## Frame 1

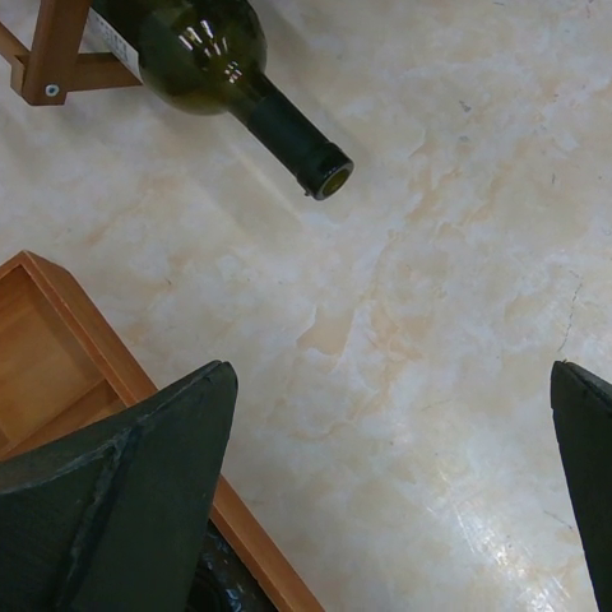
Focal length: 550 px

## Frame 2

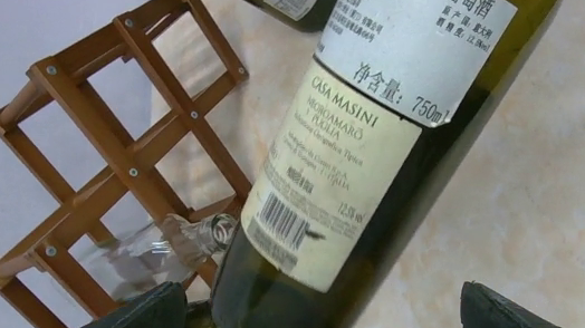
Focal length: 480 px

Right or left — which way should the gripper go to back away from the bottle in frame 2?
left
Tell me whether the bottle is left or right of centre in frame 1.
left
